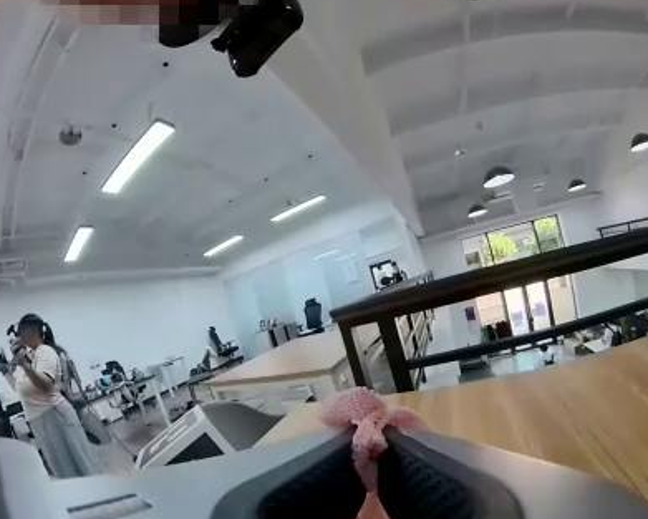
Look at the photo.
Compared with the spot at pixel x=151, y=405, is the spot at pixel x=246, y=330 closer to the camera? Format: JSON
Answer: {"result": false}
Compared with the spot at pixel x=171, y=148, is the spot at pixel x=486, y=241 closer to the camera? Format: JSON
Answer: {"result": false}
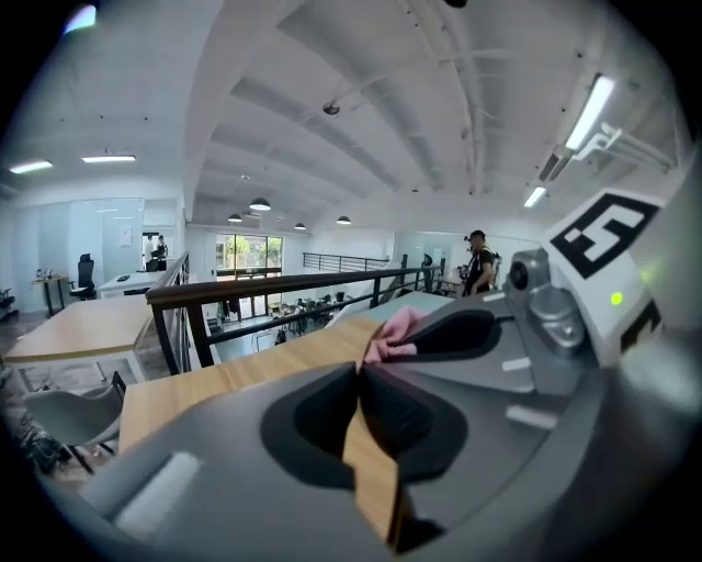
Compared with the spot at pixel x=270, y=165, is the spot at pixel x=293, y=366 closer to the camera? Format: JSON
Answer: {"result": true}
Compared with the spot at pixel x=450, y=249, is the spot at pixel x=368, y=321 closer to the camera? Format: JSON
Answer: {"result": true}
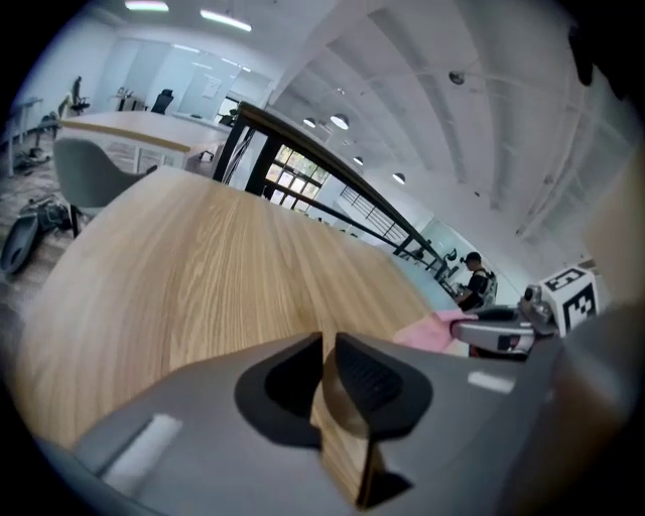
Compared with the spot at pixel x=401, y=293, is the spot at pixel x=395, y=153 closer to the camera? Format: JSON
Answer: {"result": false}
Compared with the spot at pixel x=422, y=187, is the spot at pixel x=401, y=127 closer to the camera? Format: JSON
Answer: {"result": true}
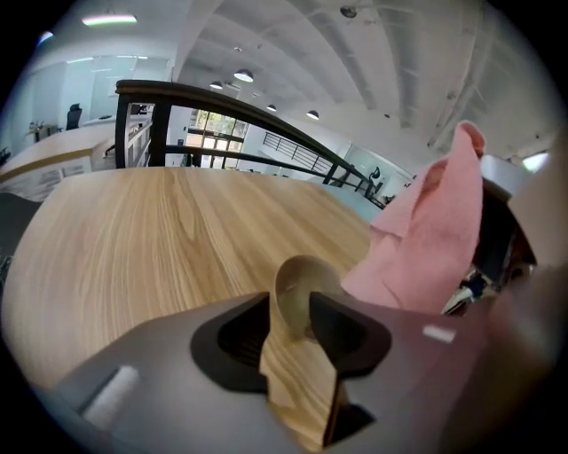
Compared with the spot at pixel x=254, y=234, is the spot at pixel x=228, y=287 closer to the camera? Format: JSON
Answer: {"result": true}
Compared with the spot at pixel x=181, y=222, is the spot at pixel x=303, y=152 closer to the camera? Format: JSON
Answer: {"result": false}
